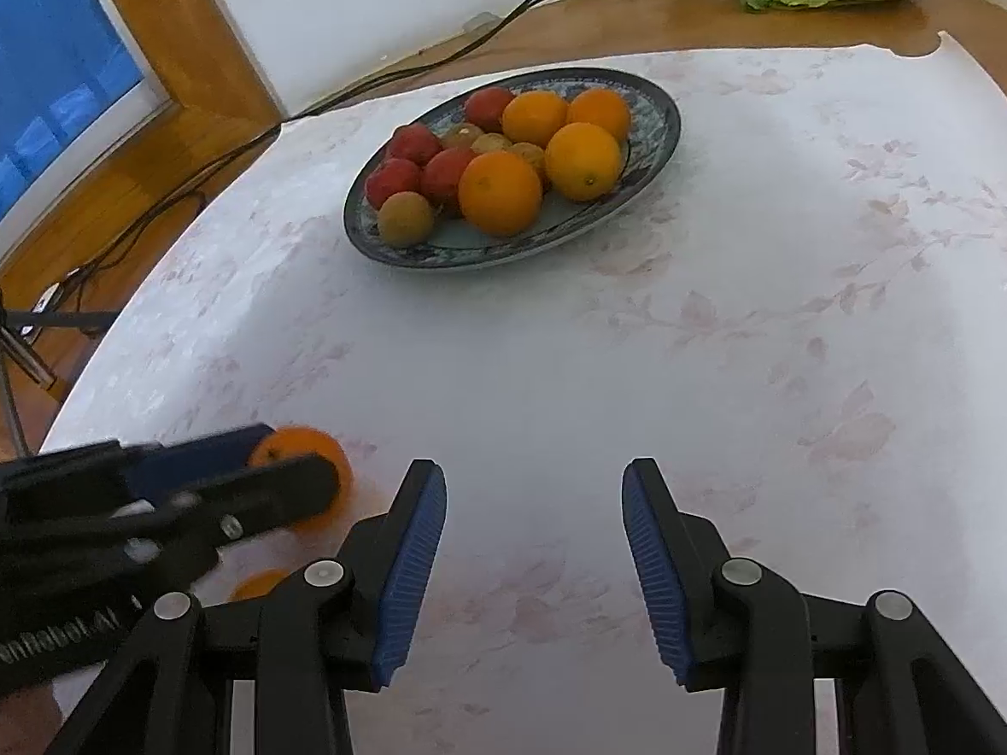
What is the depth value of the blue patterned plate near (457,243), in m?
It's about 0.233 m away.
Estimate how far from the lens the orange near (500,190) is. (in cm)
20.4 cm from the camera.
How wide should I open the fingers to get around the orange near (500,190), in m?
Approximately 0.036 m.
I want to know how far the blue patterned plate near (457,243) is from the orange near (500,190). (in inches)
Best guess: 1.6 in.
